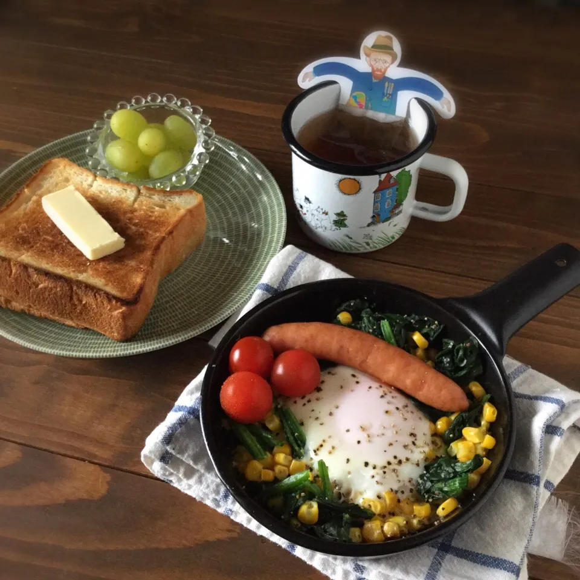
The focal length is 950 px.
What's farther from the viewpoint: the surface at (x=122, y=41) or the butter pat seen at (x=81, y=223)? The surface at (x=122, y=41)
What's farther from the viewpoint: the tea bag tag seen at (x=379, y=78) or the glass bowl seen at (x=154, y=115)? The glass bowl
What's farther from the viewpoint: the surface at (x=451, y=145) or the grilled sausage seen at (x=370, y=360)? The surface at (x=451, y=145)
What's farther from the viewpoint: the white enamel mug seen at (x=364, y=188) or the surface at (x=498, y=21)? The surface at (x=498, y=21)
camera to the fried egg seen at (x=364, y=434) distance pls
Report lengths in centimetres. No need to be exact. 49 cm
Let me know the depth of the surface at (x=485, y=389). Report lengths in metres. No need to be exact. 0.51 m
